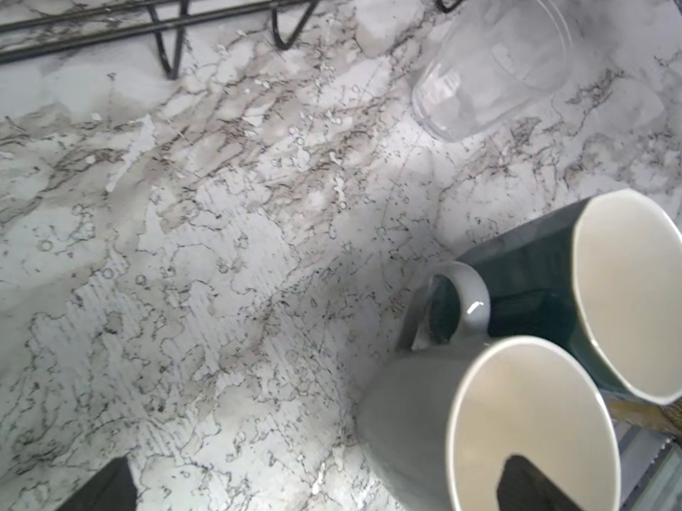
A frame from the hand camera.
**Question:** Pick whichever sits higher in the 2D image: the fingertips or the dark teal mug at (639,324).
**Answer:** In the 2D image, the dark teal mug at (639,324) appears higher than the fingertips.

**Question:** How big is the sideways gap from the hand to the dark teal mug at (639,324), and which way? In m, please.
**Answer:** Best guess: 0.154 m to the right.

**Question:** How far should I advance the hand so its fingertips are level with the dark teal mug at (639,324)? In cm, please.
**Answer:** Something like 8.8 cm.

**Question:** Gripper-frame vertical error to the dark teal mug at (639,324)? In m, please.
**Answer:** Shift 0.022 m down.

